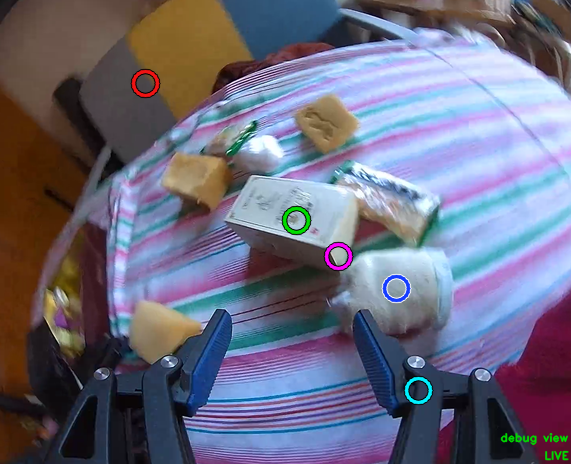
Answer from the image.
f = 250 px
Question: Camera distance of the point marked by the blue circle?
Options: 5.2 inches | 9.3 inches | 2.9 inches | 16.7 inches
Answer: 5.2 inches

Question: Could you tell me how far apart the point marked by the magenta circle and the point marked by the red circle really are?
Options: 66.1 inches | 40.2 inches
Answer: 40.2 inches

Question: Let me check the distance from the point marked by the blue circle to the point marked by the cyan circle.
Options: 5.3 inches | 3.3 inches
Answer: 3.3 inches

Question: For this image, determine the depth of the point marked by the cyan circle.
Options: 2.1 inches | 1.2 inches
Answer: 2.1 inches

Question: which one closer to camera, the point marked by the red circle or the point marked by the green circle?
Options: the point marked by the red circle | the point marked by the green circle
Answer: the point marked by the green circle

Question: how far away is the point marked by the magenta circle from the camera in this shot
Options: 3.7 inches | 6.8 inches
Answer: 6.8 inches

